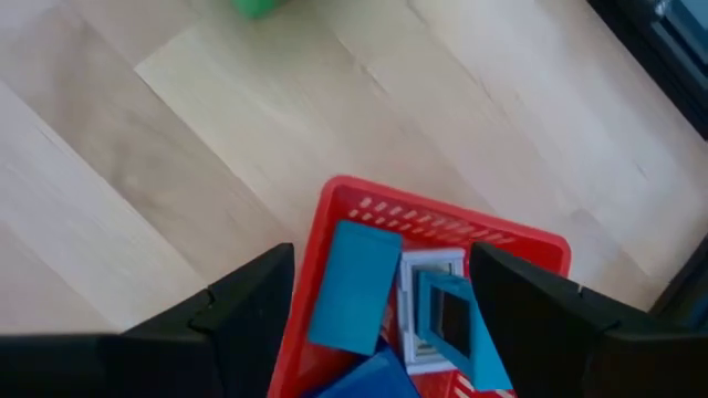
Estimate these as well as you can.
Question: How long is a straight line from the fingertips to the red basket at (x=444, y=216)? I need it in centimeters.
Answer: ~5.5 cm

